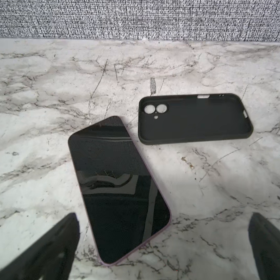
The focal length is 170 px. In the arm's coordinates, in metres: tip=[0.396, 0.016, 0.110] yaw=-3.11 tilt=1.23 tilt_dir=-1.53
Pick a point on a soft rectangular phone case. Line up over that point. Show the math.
Soft rectangular phone case: pixel (194, 119)
Where the gripper would land: (163, 253)
Error right in the picture ≈ 0.043 m
Error up in the picture ≈ 0.140 m
Picture right, in the arm's axes = (cos(yaw), sin(yaw)) = (cos(-3.11), sin(-3.11)) = (-1.000, -0.032)
Picture up, in the arm's axes = (-sin(yaw), cos(yaw)) = (0.032, -1.000)
Move = error right × picture right + error up × picture up = 0.043 × (-1.000, -0.032) + 0.140 × (0.032, -1.000) = (-0.039, -0.141) m
New position = tip + move = (0.396, 0.016) + (-0.039, -0.141) = (0.357, -0.125) m
Length of the move = √((-0.039)² + (-0.141)²) = 0.146 m
Lined up already (within 0.02 m)? 0.146 ≥ 0.02, so no
